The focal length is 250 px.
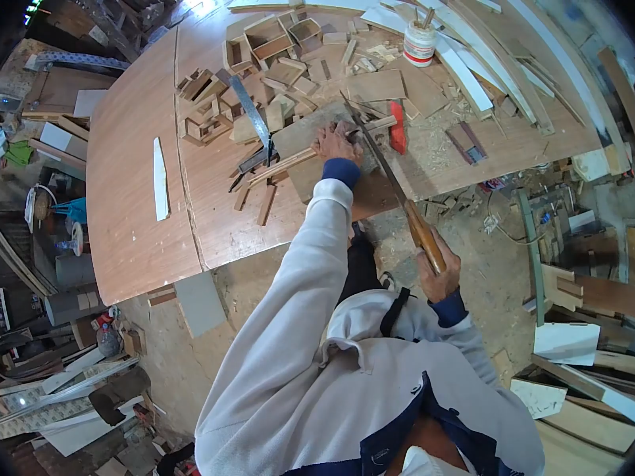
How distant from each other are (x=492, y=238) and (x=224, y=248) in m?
1.35

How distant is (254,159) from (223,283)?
1154 millimetres

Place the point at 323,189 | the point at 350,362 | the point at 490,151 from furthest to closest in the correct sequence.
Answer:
the point at 490,151
the point at 323,189
the point at 350,362

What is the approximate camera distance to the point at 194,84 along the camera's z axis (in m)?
0.56

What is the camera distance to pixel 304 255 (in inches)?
13.08

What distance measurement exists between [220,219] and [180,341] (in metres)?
1.62

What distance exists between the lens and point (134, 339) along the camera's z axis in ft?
5.75

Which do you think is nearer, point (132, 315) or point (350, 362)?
point (350, 362)

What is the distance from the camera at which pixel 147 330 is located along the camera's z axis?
69.71 inches

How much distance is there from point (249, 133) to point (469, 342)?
65.4 cm

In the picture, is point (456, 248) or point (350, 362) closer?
point (350, 362)

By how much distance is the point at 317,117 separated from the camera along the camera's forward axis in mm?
516

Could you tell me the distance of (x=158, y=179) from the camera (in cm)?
67.3

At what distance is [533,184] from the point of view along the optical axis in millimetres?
1024

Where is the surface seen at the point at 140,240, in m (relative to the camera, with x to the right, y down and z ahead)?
(-0.642, 0.002, 0.716)

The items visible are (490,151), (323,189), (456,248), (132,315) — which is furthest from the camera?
(132,315)

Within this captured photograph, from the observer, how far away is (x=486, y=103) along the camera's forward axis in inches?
16.69

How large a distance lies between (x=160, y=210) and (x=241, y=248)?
0.34 m

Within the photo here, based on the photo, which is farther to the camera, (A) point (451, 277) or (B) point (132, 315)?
(B) point (132, 315)

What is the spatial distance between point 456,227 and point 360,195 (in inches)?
36.34

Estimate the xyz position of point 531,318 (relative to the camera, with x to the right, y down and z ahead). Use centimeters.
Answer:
(141.5, 51.6, 107.7)

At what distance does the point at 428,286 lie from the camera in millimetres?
355

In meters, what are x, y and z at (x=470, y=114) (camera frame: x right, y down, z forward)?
(0.379, -0.312, 0.460)
